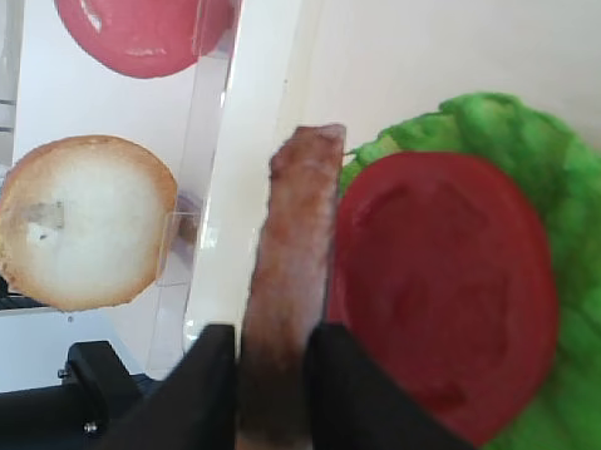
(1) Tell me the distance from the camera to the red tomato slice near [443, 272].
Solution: Somewhere near 16.4 cm.
